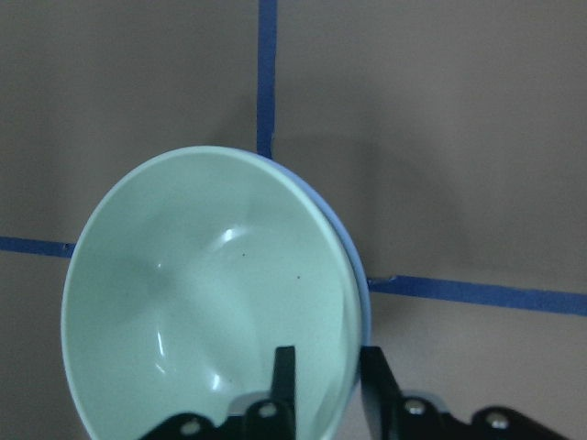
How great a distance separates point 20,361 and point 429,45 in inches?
13.14

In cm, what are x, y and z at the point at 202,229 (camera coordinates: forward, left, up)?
(20.5, 4.4, -0.4)

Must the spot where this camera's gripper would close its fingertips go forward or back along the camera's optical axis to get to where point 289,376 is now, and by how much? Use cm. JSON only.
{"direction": "back", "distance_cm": 2.5}

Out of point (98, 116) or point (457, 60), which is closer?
point (457, 60)

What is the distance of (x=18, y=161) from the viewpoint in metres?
0.28

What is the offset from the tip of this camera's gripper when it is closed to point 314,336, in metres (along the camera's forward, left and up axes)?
(0.034, 0.003, 0.005)

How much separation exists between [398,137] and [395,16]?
0.180 feet

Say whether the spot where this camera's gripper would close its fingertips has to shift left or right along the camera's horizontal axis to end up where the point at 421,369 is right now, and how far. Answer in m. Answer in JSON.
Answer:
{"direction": "right", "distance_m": 0.050}

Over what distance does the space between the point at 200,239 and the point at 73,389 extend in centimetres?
8.4

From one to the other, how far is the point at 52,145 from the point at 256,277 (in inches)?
6.70

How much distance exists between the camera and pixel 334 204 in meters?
0.22

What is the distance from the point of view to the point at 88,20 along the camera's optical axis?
0.26m

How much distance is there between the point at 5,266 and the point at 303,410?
24.3 cm

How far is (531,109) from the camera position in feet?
0.60

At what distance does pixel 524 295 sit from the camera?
191 millimetres

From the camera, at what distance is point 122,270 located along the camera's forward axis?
0.646 ft

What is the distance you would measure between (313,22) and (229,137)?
7.2 centimetres

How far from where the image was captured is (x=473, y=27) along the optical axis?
0.608ft

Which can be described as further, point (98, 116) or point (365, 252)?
point (98, 116)

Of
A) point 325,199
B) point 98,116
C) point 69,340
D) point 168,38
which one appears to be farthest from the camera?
point 98,116

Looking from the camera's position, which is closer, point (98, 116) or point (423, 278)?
point (423, 278)

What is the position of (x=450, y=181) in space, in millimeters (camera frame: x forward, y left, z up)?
(196, -72, 18)

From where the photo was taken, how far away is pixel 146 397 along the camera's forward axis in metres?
0.20

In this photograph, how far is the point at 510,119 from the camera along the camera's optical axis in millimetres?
185

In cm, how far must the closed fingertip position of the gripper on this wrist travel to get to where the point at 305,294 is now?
4.5

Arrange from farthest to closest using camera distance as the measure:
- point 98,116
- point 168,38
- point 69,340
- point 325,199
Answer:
point 98,116, point 168,38, point 325,199, point 69,340

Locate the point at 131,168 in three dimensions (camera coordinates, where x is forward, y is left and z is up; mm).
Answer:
(256, 98, 32)
